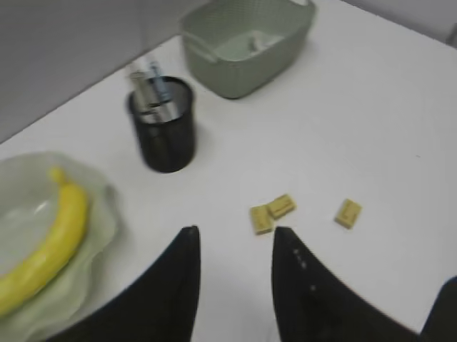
- Guess how far the plate near (29, 195) is from the lens.
1. 104 millimeters 2. 51 millimeters 3. 215 millimeters 4. 442 millimeters
- 4
- Quick one: fingertip distance to the pen holder near (167, 142)?
1. 686 millimeters 2. 1456 millimeters 3. 324 millimeters
- 3
- Left or right of the gripper: the plate near (29, 195)?
1. left 2. right
- 1
